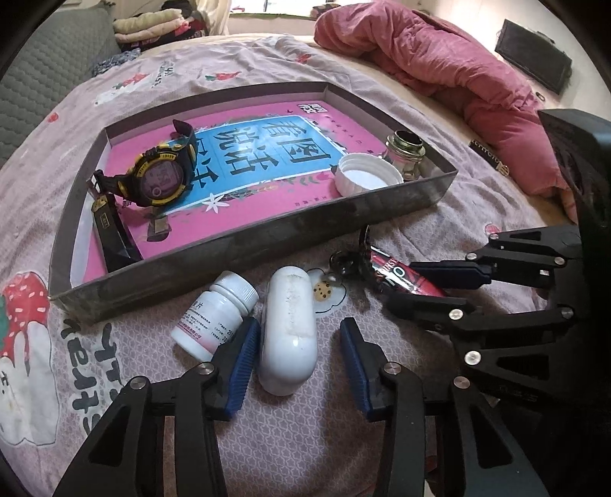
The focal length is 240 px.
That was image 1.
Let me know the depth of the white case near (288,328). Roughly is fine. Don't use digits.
Ninety millimetres.

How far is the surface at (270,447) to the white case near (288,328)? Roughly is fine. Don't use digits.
Sixty-three millimetres.

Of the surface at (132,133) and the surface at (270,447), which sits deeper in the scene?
The surface at (132,133).

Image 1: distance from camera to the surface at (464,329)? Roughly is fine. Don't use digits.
Eighty-eight millimetres.

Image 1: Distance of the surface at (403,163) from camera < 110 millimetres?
No.

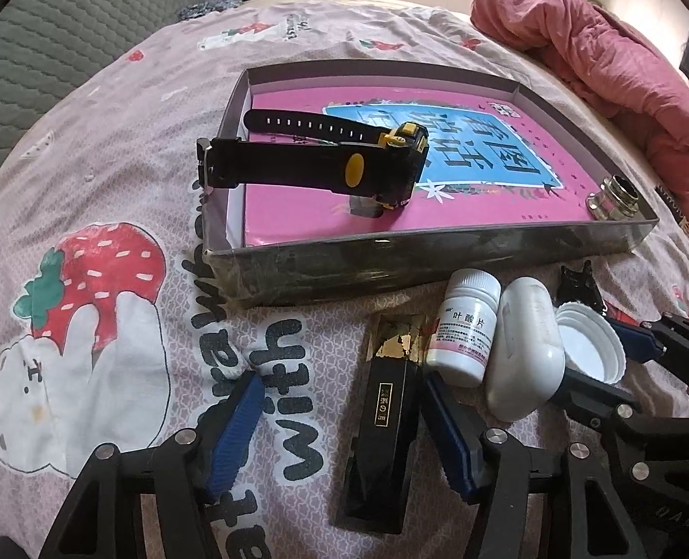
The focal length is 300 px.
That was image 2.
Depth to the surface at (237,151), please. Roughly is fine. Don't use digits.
One hundred two millimetres.

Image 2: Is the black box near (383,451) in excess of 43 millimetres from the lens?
Yes.

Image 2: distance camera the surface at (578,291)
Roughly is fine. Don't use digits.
One hundred thirty-one millimetres.

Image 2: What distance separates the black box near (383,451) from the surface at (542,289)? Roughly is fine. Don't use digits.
Eighty-nine millimetres.

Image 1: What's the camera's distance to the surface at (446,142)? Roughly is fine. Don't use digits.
Two hundred seventy-six millimetres.

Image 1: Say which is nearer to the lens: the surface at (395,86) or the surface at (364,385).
The surface at (364,385).

